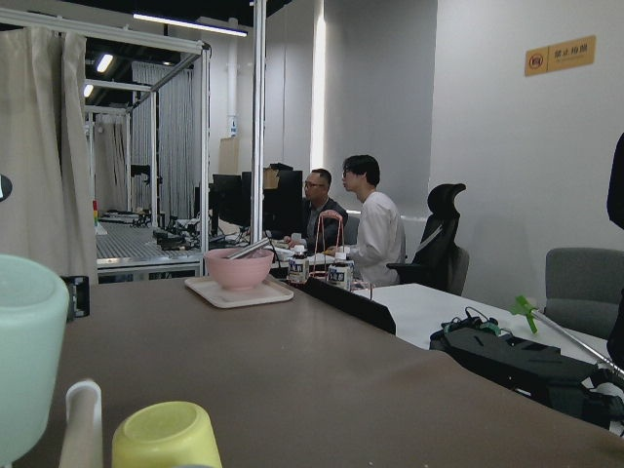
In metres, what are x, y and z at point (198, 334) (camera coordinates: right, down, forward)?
(-0.196, 0.175, 0.768)

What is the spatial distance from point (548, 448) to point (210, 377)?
0.409m

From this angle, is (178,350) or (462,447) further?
(178,350)

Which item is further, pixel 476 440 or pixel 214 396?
pixel 214 396

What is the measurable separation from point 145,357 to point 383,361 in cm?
35.6

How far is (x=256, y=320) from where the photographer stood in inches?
32.64

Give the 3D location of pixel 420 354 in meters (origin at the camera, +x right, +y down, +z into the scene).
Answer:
(0.162, 0.183, 0.679)

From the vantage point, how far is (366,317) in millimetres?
844

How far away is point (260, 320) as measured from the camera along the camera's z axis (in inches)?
32.65

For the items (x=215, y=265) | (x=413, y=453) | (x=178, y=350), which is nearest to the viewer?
(x=413, y=453)

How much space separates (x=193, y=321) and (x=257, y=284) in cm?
18.8

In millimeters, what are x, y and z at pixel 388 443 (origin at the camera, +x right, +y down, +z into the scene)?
(76, 213, 456)

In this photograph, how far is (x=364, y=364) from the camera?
2.140 feet

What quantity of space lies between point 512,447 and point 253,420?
0.888ft

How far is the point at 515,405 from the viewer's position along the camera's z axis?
0.531 m

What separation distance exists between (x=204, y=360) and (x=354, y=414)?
26.3cm

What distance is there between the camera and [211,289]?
95.6cm

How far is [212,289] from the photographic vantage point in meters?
0.957

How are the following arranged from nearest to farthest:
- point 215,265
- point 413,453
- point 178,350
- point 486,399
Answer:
point 413,453
point 486,399
point 178,350
point 215,265

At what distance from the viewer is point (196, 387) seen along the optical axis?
582mm

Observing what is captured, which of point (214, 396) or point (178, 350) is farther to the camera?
point (178, 350)

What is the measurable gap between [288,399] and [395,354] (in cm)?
20.7

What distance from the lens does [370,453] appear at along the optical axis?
0.440 meters
